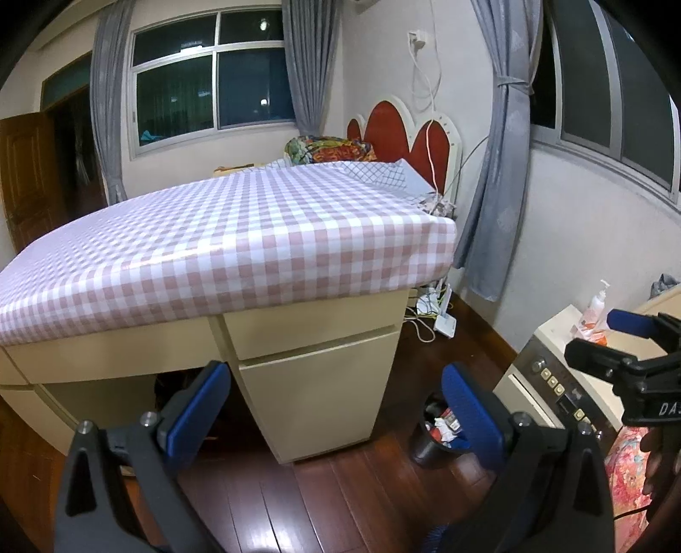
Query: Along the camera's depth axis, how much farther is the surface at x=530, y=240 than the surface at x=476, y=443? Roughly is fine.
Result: 74cm
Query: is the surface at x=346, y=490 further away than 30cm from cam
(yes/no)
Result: yes
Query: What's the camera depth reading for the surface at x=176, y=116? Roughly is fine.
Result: 169cm
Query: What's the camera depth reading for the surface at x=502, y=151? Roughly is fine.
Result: 69cm
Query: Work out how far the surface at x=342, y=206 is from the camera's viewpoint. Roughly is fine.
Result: 35cm
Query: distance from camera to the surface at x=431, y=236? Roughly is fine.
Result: 33cm
